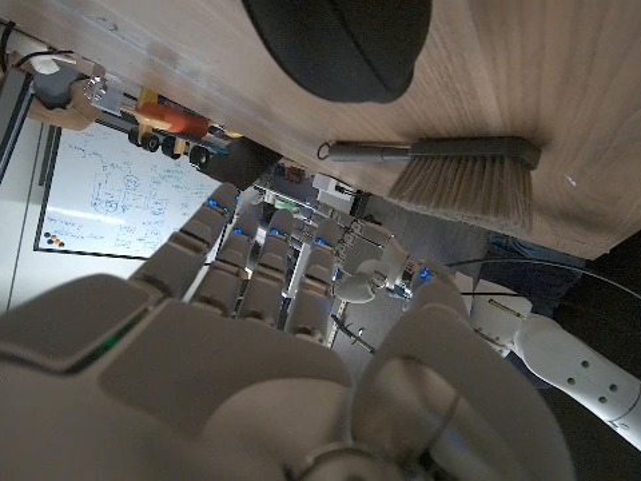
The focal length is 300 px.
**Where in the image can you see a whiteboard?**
[111, 187]

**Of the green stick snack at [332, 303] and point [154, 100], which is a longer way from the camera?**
green stick snack not found

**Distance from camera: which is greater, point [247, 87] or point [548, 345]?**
point [548, 345]

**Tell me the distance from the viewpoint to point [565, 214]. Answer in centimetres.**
37.8 cm

